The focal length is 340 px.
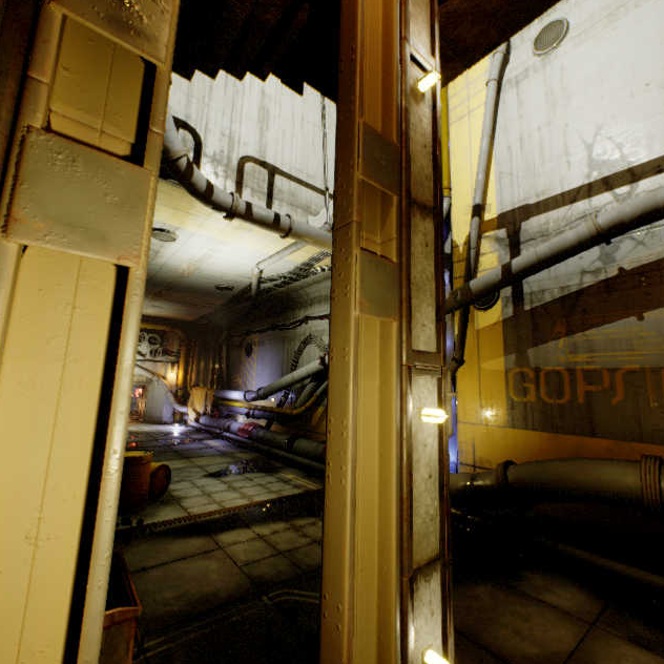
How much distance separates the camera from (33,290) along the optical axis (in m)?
1.40

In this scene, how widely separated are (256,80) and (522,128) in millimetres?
7111

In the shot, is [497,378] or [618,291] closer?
[618,291]

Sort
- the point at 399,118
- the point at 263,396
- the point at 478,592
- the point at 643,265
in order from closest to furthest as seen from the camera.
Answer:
the point at 399,118, the point at 478,592, the point at 643,265, the point at 263,396

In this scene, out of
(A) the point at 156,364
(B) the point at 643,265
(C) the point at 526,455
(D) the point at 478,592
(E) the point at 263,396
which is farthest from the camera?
(A) the point at 156,364

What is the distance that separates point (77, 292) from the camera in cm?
149

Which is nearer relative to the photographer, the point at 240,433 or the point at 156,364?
the point at 240,433

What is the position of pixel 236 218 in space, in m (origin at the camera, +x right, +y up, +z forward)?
(-2.20, 2.64, 7.78)

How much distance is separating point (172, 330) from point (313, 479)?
17480 millimetres

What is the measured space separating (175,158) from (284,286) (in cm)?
826

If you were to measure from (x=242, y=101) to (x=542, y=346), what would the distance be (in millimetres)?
9540

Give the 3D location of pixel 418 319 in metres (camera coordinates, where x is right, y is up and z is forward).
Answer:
(0.74, 0.10, 2.88)

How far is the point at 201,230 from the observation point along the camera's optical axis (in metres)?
9.76

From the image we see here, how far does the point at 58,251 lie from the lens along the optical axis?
1330 mm

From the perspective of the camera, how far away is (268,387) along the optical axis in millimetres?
15040

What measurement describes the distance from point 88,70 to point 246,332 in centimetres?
1906

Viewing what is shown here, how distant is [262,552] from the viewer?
5732mm

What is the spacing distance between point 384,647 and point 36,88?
3.59 m

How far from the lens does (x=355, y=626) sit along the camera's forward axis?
2245 mm

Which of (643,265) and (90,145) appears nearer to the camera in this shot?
(90,145)

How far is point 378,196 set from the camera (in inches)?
112

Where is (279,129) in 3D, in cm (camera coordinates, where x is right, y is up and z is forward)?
(-144, 560, 929)

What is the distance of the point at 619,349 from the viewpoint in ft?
21.8
